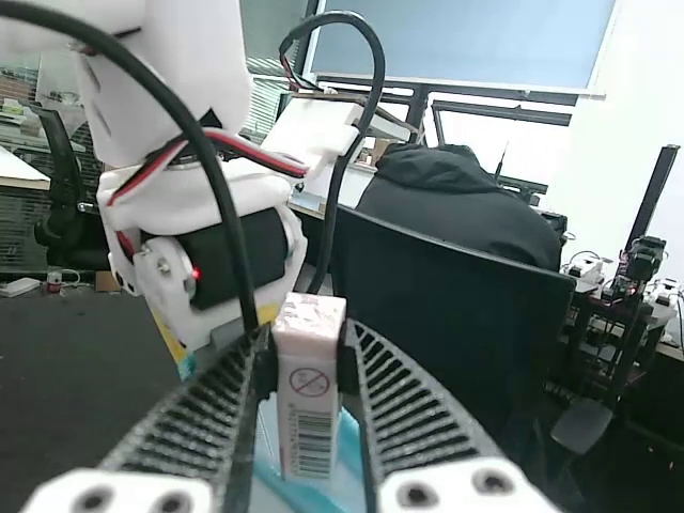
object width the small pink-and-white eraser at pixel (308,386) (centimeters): 1.6
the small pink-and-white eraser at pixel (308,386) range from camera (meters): 0.130
